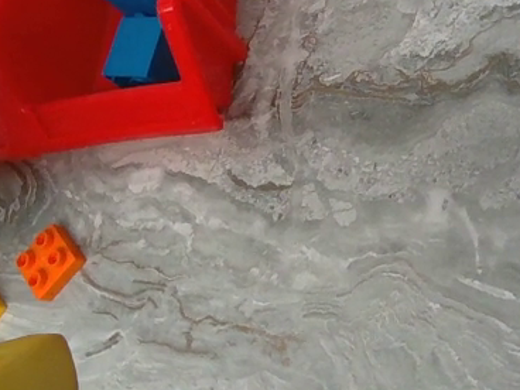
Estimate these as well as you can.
Distance between end-effector fingertips and the red container tray @ (31, 24)?
Answer:
30 cm
Should the TCP slide left or right to align with the small square orange brick @ (50, 262)?
Answer:
left
Can you tell how far the small square orange brick @ (50, 262) is from the camera?
Answer:
31 cm
